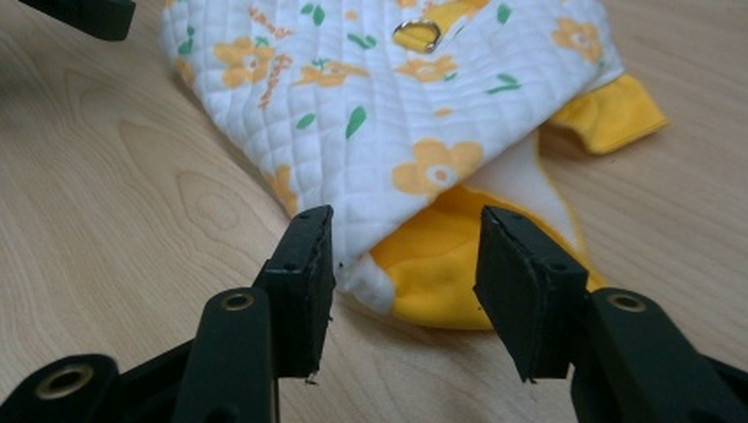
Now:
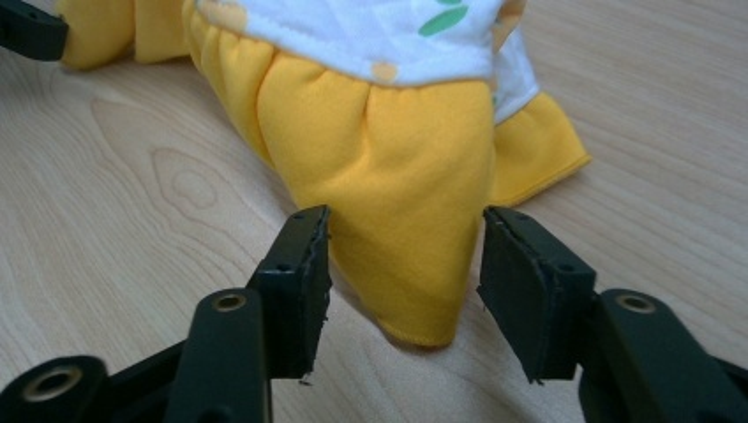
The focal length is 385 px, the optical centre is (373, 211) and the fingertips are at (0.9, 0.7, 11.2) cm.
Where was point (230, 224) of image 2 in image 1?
[251, 246]
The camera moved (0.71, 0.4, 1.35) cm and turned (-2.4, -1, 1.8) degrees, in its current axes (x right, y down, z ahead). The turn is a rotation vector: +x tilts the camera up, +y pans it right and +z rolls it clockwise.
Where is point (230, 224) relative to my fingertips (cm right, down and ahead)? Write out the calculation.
In image 1: (251, 246)
Lens distortion: small
With the camera's turn undone = (251, 246) rotated by (2.4, 1, -1.8) degrees = (260, 233)
Disparity in x = 260 - 230 = 30 px
Pixels from centre = 260 - 373 = -113 px
Depth = (focal length × move right - pixels from centre × move ahead) / disparity = (385 × 0.71 - (-113) × 1.35) / 30 = (273.35 - (-152.55)) / 30 = 425.9 / 30 = 14.2 cm
Right of the camera = (x - centre x) × depth / focal length = (230 - 373) × 14.2 / 385 = -5.3 cm
Down from the camera = (y - centre y) × depth / focal length = (224 - 211) × 14.2 / 385 = 0.5 cm
Offset = (right, down, depth) - fingertips = (-5.3, 0.5, 14.2) - (0.9, 0.7, 11.2) = (-6.2, -0.2, 3.0) cm
Between the fingers? no
